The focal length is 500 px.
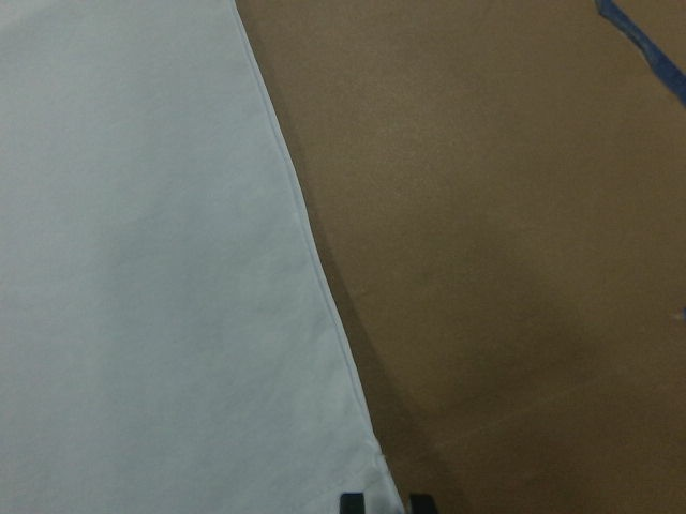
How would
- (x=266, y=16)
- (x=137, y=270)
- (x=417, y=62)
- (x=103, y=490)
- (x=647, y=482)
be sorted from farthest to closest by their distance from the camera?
(x=266, y=16) → (x=417, y=62) → (x=137, y=270) → (x=103, y=490) → (x=647, y=482)

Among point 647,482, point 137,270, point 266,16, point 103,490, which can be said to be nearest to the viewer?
point 647,482

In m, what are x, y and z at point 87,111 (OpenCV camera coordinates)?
(-0.137, -0.077, 0.264)

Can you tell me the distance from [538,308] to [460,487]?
6.9 centimetres

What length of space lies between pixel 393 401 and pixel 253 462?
0.055 metres

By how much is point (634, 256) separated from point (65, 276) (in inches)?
9.35

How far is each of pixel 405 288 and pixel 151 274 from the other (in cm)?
11.0

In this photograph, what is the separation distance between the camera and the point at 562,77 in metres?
0.226

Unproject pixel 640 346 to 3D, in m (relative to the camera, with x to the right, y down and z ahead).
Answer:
(0.104, 0.032, 0.173)

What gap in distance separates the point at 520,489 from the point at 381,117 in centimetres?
16.4

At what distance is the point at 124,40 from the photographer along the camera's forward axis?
11.14 inches

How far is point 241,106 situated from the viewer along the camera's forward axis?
0.811 ft

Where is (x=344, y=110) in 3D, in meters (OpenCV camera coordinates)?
(0.000, -0.069, 0.238)

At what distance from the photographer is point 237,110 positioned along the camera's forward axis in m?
0.247

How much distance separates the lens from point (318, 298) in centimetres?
19.8

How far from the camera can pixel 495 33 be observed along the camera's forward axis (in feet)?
0.796

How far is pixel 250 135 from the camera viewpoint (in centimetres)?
23.9

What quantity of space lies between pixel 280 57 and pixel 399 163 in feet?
0.307

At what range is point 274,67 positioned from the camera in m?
0.257

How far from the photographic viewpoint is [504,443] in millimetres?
168

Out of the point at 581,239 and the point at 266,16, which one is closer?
the point at 581,239

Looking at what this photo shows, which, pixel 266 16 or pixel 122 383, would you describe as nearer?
pixel 122 383
